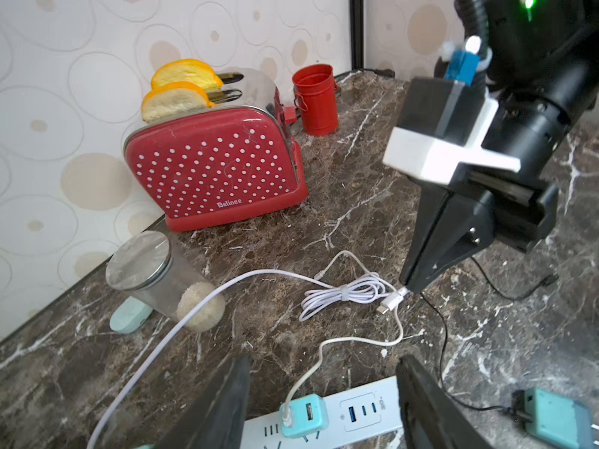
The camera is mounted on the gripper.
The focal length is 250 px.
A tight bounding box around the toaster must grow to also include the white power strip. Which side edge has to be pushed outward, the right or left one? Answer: Right.
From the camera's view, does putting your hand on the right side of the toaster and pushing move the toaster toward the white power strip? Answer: No.
